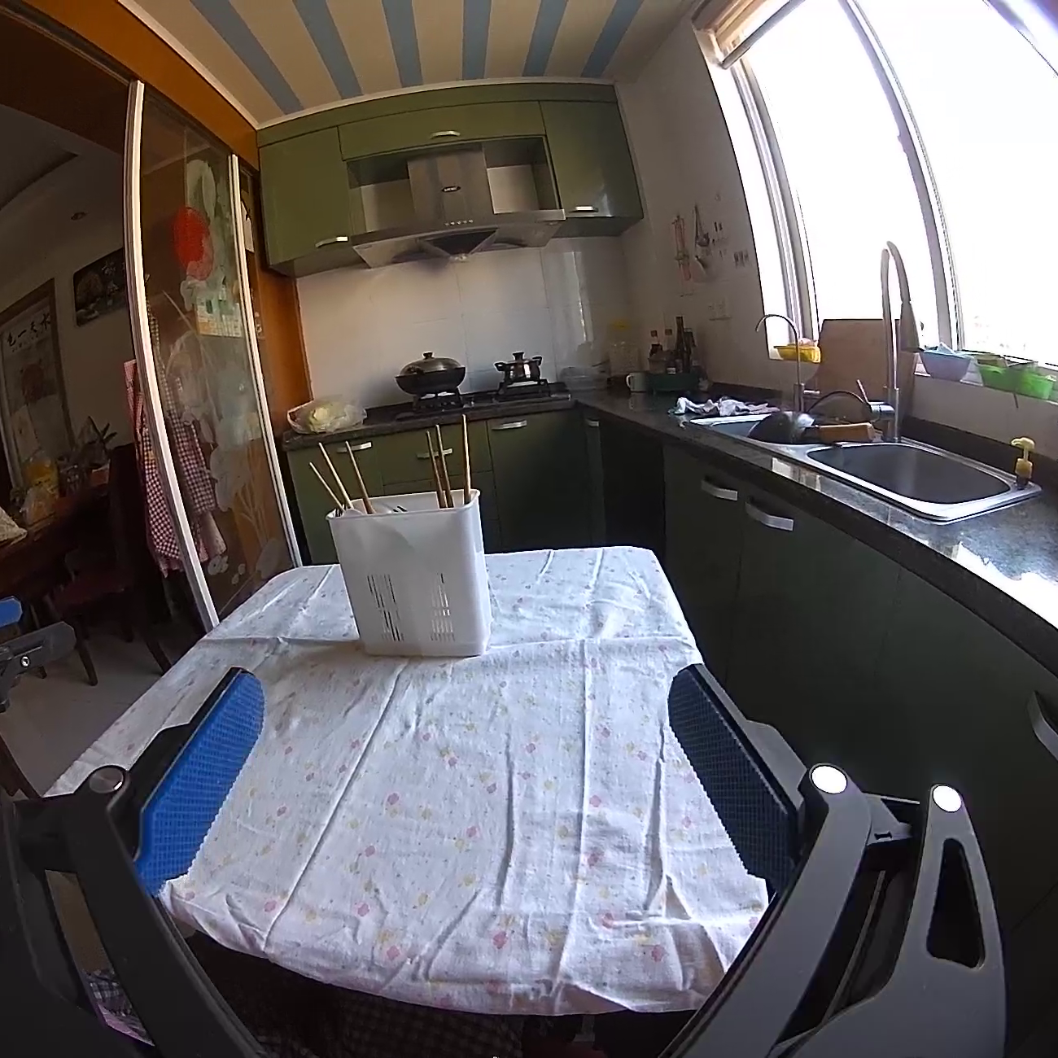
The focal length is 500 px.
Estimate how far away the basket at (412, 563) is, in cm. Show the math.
True size ≈ 14.0 cm
Edge pixels: (346, 584), (485, 569)
Size in the image = √((485 - 346)² + (584 - 569)²) = 140 px
Depth = focal length · true size / size in the image = 500 · 14.0 / 140 = 50.0 cm
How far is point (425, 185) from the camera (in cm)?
188.6
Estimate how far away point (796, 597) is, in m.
0.642
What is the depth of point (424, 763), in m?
0.360
